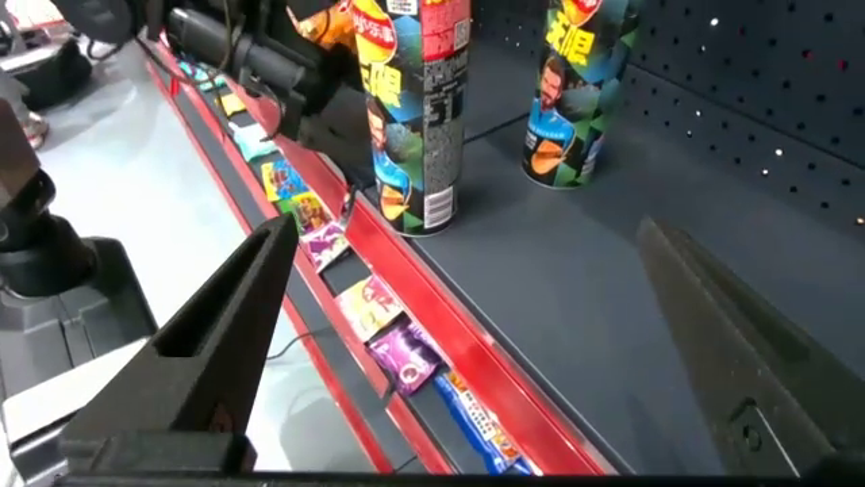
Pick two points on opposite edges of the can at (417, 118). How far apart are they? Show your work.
Actual size ≈ 5.8 cm
Edge pixels: (369, 118), (461, 118)
Size in the image = 461 − 369 = 92 px
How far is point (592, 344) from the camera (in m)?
0.291
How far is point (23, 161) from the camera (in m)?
0.430
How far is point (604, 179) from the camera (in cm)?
40.3
